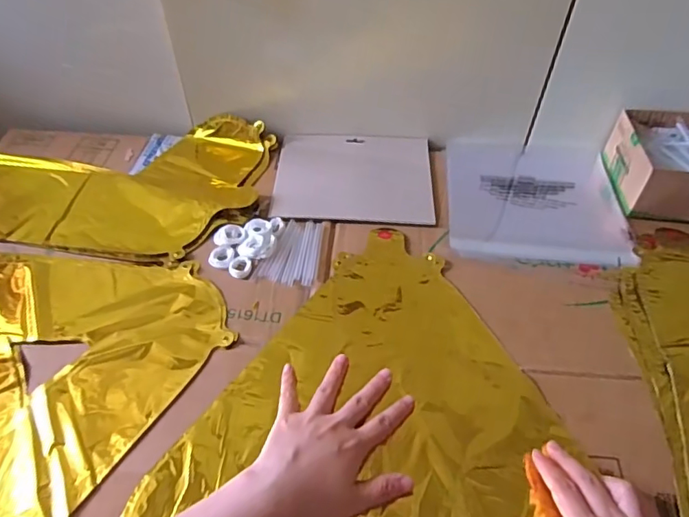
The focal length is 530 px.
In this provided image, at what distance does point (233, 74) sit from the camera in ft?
2.206

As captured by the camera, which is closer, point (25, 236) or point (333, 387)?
point (333, 387)

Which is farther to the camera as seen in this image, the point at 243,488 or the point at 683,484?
the point at 683,484

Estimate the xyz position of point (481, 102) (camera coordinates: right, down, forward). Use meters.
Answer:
(0.176, -0.200, 0.681)

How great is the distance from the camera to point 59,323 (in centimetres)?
52.0

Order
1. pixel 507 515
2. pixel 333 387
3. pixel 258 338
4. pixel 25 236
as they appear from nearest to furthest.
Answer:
pixel 507 515 < pixel 333 387 < pixel 258 338 < pixel 25 236

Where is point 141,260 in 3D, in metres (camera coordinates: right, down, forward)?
(-0.228, 0.003, 0.580)

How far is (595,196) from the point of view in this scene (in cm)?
73.0

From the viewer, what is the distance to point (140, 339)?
50.9cm

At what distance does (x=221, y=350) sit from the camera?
0.505m

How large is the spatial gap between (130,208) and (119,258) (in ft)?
0.249

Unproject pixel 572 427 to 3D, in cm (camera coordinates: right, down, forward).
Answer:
(19.8, 14.7, 46.5)

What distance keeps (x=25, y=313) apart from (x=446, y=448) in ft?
1.428

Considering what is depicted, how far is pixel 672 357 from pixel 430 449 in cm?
25.2

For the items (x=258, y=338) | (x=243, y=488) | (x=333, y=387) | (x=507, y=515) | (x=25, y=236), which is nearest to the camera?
(x=243, y=488)

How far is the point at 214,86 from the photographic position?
68.5cm

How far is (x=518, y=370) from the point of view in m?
0.500

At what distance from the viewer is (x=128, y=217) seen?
617mm

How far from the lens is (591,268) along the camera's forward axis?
58.3cm

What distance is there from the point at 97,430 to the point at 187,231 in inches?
9.41

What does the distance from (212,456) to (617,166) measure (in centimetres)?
57.9

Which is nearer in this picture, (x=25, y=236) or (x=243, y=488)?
(x=243, y=488)

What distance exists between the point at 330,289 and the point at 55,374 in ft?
0.908
